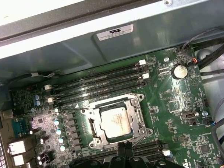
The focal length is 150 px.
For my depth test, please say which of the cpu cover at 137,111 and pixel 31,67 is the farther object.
The cpu cover at 137,111
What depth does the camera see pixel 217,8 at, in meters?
0.12 m
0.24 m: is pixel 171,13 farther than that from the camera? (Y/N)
N
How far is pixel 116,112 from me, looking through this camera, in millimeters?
220 mm
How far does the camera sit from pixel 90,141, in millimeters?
230 mm
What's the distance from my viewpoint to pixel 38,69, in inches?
7 in
